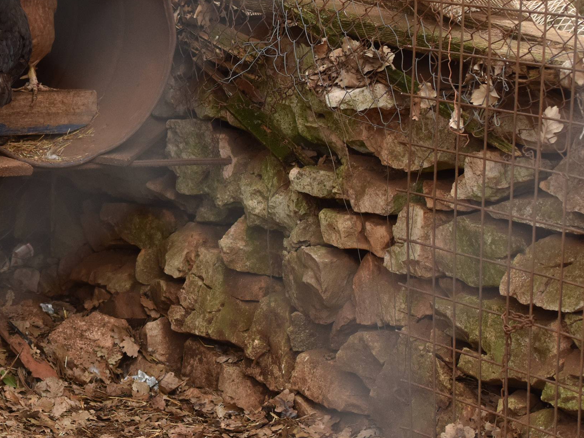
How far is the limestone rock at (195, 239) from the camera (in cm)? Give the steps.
Opposite edges: (167, 274), (218, 225)
True span ≈ 36.2 cm
Apparent span = √((218 − 167)² + (274 − 225)²) = 71 px
Focal length ≈ 890 px
Distance from the camera = focal length × true span / apparent span = 890 × 36.2 / 71 = 453.8 cm
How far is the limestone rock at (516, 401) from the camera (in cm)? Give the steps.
Opposite edges: (498, 412), (536, 395)
True span ≈ 14.7 cm
Apparent span = √((536 − 498)² + (412 − 395)²) = 42 px
Distance from the camera = focal length × true span / apparent span = 890 × 14.7 / 42 = 311.5 cm
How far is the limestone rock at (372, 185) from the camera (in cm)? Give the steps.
Opposite edges: (339, 184), (407, 184)
True span ≈ 28.1 cm
Apparent span = 407 − 339 = 68 px
Distance from the camera = focal length × true span / apparent span = 890 × 28.1 / 68 = 367.8 cm
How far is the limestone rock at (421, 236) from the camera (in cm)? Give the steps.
Opposite edges: (417, 203), (405, 273)
True span ≈ 27.4 cm
Apparent span = √((417 − 405)² + (273 − 203)²) = 71 px
Distance from the camera = focal length × true span / apparent span = 890 × 27.4 / 71 = 343.5 cm
